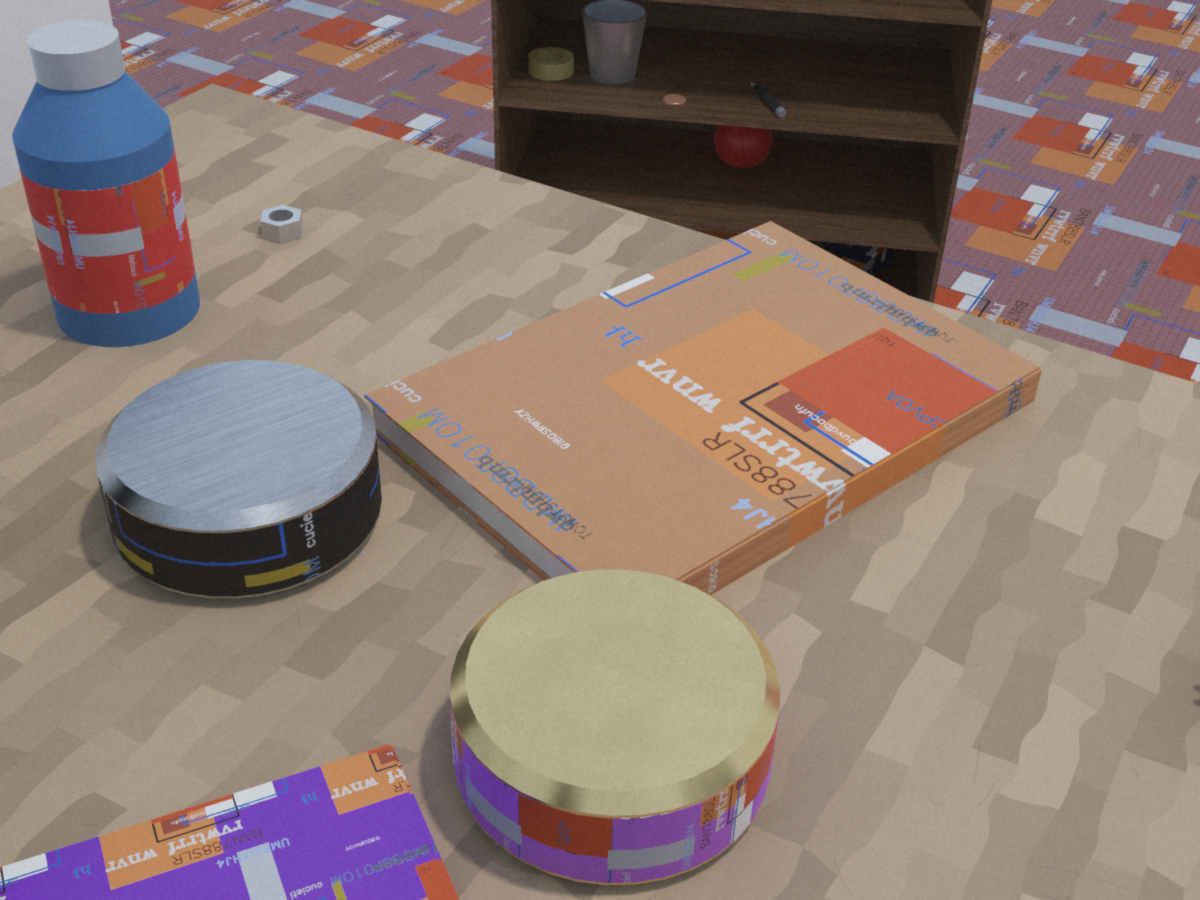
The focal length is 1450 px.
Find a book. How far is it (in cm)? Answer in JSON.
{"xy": [700, 412], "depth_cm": 49.5}
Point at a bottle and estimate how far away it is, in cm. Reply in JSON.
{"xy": [103, 192], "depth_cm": 50.5}
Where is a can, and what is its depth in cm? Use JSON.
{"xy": [613, 726], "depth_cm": 35.6}
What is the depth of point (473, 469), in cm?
46.7
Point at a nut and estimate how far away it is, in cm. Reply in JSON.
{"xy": [281, 224], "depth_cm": 60.2}
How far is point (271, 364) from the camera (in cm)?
47.6
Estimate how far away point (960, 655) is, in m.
0.43
